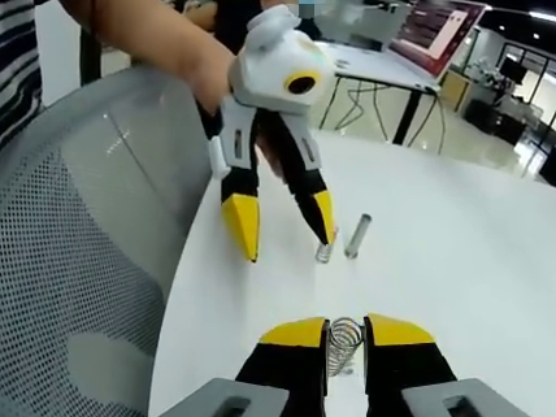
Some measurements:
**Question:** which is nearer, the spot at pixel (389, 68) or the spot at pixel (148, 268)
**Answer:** spot at pixel (148, 268)

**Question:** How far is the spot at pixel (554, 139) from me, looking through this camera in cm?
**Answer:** 282.4

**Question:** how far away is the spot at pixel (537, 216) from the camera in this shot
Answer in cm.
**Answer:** 43.8

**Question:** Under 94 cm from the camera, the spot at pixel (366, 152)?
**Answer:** Yep.

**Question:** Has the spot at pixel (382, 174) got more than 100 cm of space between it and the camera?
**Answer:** Nope.

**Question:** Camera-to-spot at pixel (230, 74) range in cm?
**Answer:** 21.4

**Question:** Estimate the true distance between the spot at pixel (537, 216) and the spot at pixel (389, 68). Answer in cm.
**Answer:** 52.8

